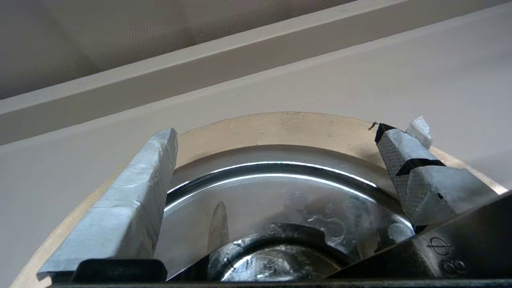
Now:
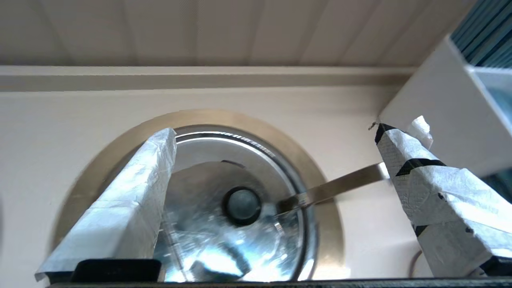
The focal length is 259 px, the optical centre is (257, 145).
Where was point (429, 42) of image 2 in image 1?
out of view
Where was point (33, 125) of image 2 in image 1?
out of view
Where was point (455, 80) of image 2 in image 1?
out of view
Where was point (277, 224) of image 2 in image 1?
out of view
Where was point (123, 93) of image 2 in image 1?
[72, 125]
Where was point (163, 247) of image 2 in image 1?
out of view
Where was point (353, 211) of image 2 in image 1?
out of view
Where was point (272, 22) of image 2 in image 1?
out of view
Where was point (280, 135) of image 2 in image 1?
hidden
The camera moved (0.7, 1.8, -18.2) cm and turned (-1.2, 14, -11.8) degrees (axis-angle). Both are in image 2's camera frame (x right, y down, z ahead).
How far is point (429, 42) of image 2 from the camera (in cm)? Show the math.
Match in image 1: out of view, so can't triangulate
Depth ~ 39.8 cm
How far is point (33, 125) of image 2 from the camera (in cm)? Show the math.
Match in image 1: out of view, so can't triangulate
Depth ~ 28.1 cm
